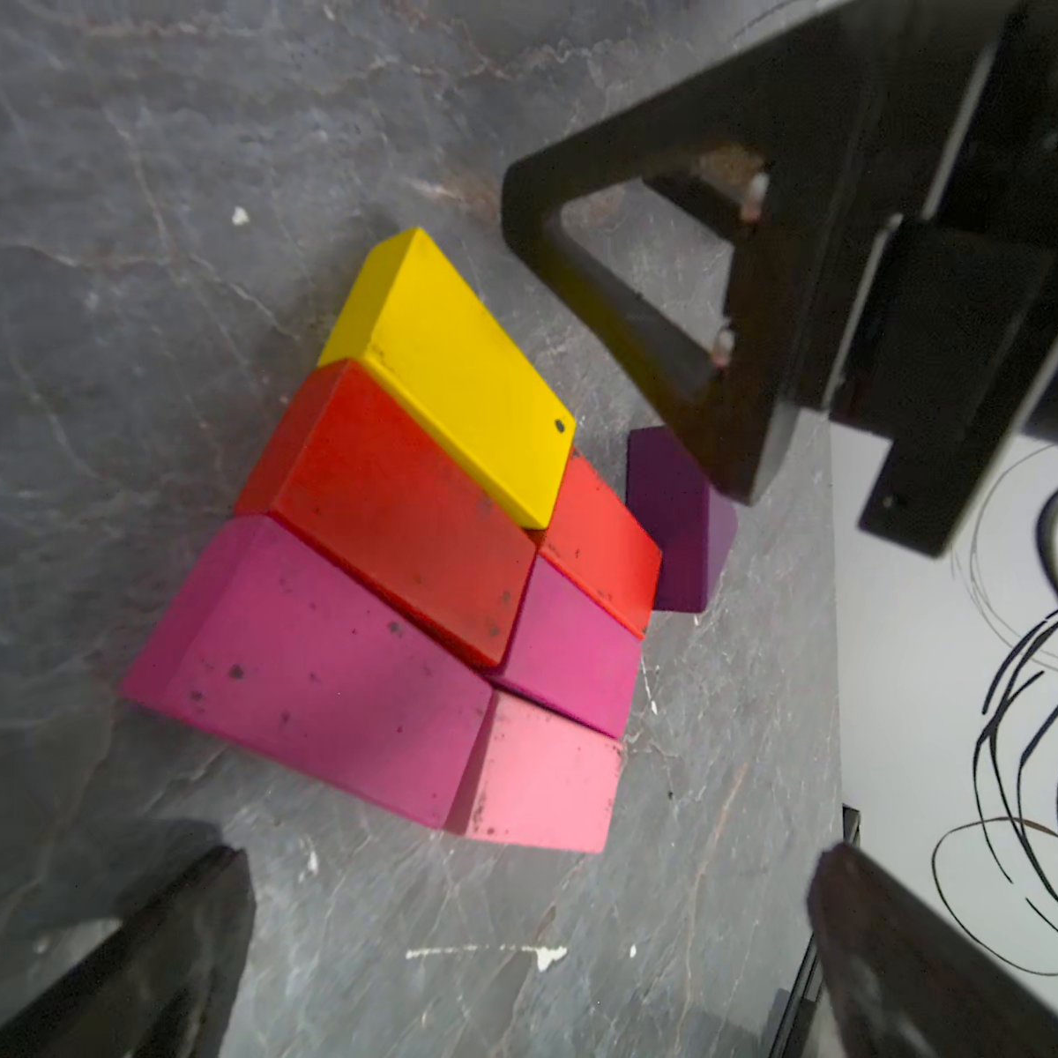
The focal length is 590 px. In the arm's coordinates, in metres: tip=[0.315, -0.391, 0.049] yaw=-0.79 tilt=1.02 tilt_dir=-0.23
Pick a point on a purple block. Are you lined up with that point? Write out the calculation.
Purple block: pixel (681, 521)
Spot straight below the gripper: (417, 826)
Gap right in the image ≈ 0.104 m
Gap up in the image ≈ 0.054 m
Image right, in the arm's axes = (cos(yaw), sin(yaw)) = (cos(-0.79), sin(-0.79)) = (0.704, -0.710)
Image up, in the arm's axes = (-sin(yaw), cos(yaw)) = (0.710, 0.704)
Move = gap right · image right + gap up · image up = 0.104 · (0.704, -0.710) + 0.054 · (0.710, 0.704) = (0.112, -0.036) m
New position = tip + move = (0.315, -0.391) + (0.112, -0.036) = (0.427, -0.427) m
Length of the move = √(0.112² + (-0.036)²) = 0.118 m
Lined up (within 0.02 m)? 0.118 ≥ 0.02, so no
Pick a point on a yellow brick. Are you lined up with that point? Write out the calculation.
Yellow brick: pixel (454, 375)
Spot straight below the gripper: (417, 826)
Gap right in the image ≈ 0.010 m
Gap up in the image ≈ 0.081 m
Image right, in the arm's axes = (cos(yaw), sin(yaw)) = (cos(-0.79), sin(-0.79)) = (0.704, -0.710)
Image up, in the arm's axes = (-sin(yaw), cos(yaw)) = (0.710, 0.704)
Move = gap right · image right + gap up · image up = 0.010 · (0.704, -0.710) + 0.081 · (0.710, 0.704) = (0.065, 0.050) m
New position = tip + move = (0.315, -0.391) + (0.065, 0.050) = (0.380, -0.341) m
Length of the move = √(0.065² + 0.050²) = 0.082 m
Lined up (within 0.02 m)? 0.082 ≥ 0.02, so no
